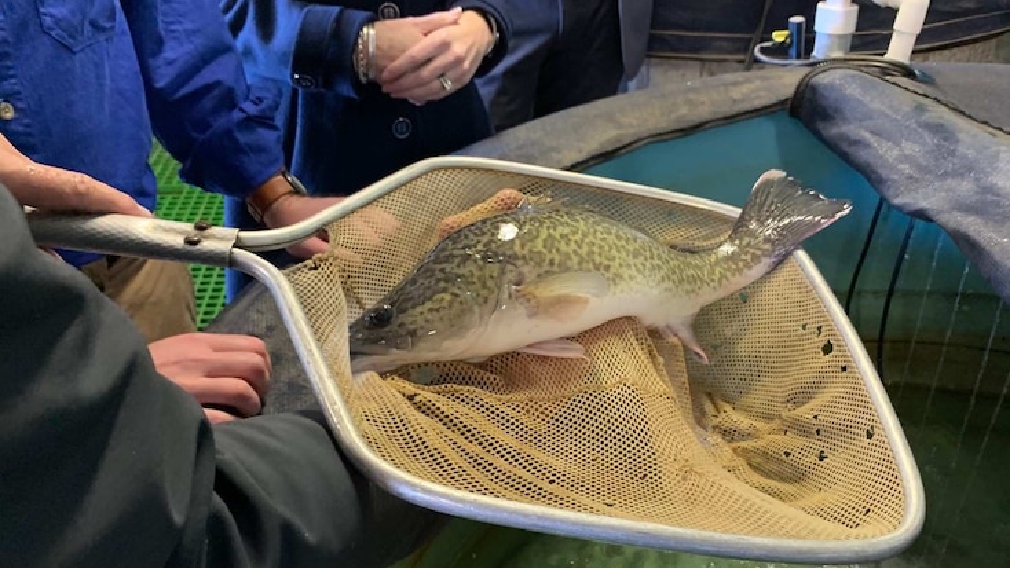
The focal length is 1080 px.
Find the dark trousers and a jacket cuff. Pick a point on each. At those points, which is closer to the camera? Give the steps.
Dark trousers: pixel (556, 39), depth ≈ 198.0 cm
Jacket cuff: pixel (328, 50), depth ≈ 131.6 cm
Comparison: 131.6 < 198.0
Answer: jacket cuff
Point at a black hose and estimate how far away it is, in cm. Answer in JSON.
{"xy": [768, 3], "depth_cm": 216.9}
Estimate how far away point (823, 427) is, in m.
1.01
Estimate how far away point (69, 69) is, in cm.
107.2
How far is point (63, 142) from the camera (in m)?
1.07
